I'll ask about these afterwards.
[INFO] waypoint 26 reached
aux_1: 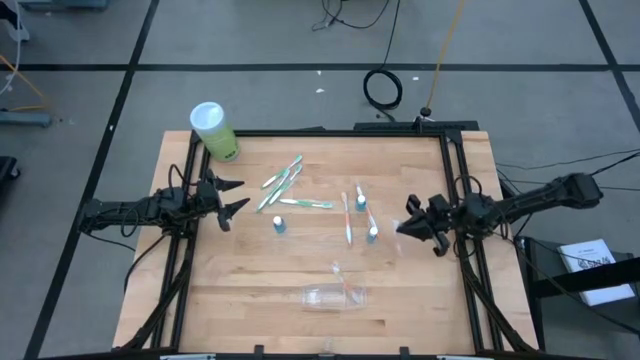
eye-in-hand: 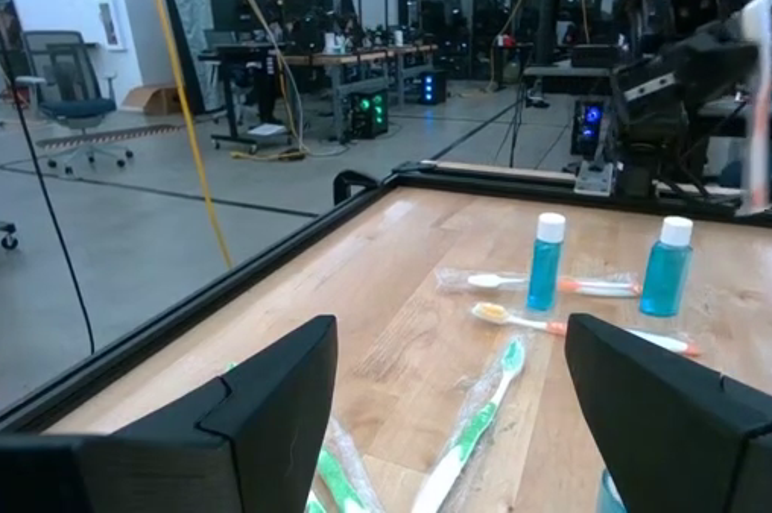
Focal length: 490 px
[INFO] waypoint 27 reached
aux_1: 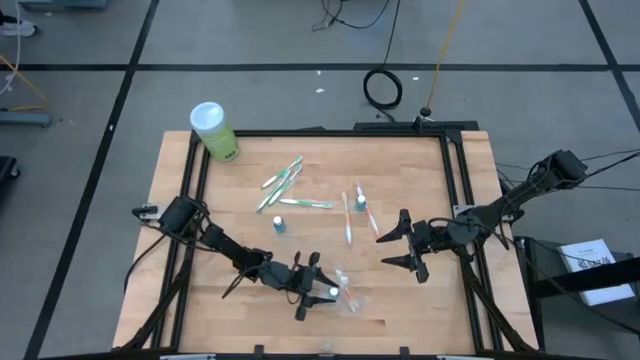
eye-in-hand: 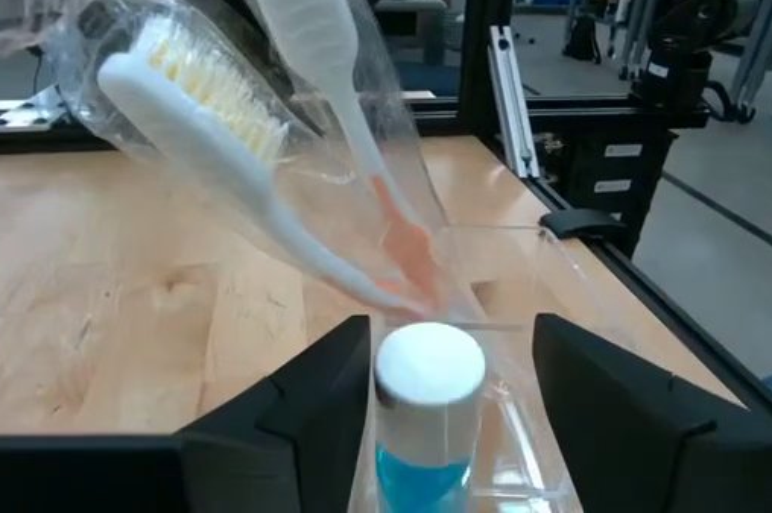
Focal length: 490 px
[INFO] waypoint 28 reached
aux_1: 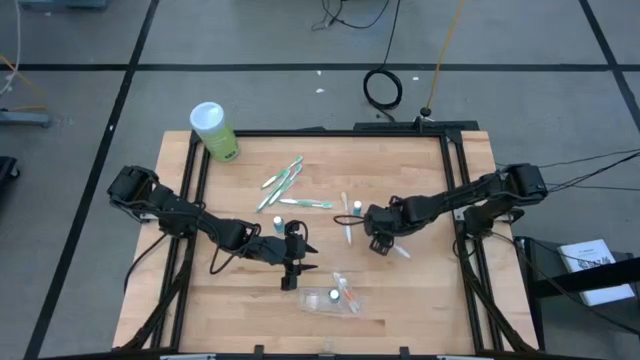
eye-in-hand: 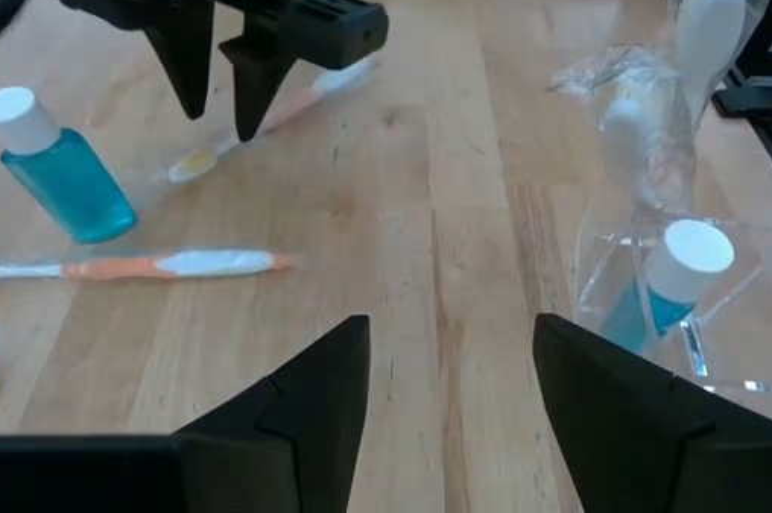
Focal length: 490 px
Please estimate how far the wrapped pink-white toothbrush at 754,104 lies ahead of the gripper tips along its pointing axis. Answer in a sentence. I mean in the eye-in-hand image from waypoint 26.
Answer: That'd be 0.331 m.
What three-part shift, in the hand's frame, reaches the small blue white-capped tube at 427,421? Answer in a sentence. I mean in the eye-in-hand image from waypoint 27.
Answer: Shift 0.006 m to the left, 0.006 m down and 0.023 m back.
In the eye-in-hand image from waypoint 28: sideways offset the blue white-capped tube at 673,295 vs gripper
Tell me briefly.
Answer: Roughly 0.084 m to the right.
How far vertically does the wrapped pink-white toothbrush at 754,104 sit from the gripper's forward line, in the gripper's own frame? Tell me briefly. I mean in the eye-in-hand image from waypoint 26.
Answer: About 0.027 m up.
